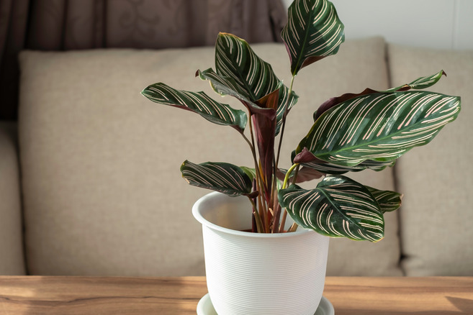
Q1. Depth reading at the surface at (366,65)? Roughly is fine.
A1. 53 inches

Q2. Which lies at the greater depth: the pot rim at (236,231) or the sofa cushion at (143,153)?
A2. The sofa cushion

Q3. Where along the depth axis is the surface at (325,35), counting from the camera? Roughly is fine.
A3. 28 inches

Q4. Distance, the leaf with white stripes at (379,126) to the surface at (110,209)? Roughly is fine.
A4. 28 inches

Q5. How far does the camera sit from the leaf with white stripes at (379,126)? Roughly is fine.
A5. 26 inches

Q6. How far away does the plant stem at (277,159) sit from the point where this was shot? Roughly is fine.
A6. 29 inches

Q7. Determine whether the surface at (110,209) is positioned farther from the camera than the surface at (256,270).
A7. Yes

